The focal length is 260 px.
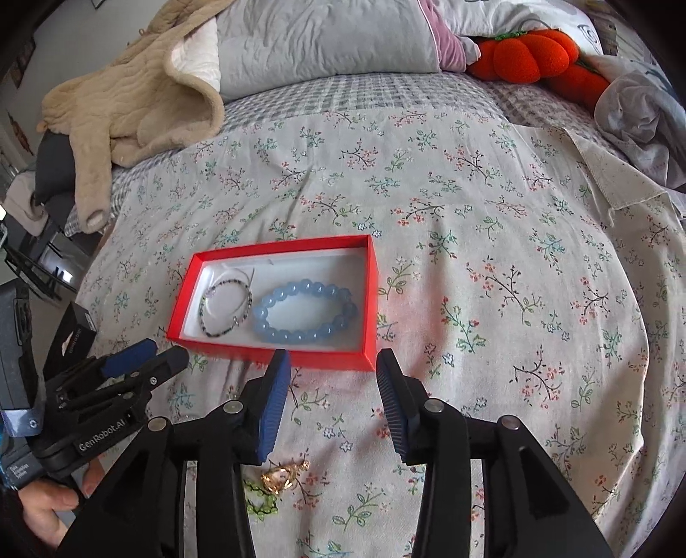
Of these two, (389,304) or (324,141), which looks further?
(324,141)

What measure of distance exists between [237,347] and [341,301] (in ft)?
0.275

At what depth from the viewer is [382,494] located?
0.152 meters

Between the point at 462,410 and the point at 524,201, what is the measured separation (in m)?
0.264

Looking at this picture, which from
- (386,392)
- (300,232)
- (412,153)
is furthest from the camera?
(412,153)

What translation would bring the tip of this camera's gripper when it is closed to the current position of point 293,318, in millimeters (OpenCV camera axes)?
(-33, -15, 72)

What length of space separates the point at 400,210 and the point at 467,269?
0.098m

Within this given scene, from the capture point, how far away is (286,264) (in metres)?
0.227

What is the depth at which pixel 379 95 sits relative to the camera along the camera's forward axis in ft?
1.285

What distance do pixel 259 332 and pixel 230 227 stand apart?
0.194 meters

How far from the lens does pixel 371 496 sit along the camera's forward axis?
15.2cm

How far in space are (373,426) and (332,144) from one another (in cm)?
37.5

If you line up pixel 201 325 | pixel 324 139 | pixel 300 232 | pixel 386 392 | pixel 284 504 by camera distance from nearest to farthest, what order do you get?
pixel 386 392 → pixel 284 504 → pixel 201 325 → pixel 300 232 → pixel 324 139

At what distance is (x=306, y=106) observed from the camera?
0.405 meters

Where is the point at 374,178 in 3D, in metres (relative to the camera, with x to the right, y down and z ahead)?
(0.053, -0.151, 0.332)

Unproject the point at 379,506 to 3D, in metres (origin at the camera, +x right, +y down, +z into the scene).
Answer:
(0.033, 0.161, 0.146)

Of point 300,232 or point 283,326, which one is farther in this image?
point 300,232

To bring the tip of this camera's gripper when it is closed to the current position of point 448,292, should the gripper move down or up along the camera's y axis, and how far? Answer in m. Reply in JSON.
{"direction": "up", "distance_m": 0.035}

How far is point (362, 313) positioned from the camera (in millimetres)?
183

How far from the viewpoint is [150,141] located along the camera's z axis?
606 mm

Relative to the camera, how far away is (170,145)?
461 mm

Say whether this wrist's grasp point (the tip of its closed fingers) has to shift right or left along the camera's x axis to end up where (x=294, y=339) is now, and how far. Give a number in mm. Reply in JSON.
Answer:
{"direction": "left", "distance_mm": 31}

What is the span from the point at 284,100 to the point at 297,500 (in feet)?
2.197

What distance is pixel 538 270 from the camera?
0.660 feet

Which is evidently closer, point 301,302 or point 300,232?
point 301,302

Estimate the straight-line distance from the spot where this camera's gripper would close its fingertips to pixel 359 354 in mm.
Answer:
31

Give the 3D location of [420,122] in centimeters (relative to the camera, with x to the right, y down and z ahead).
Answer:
(12.9, -25.2, 32.3)
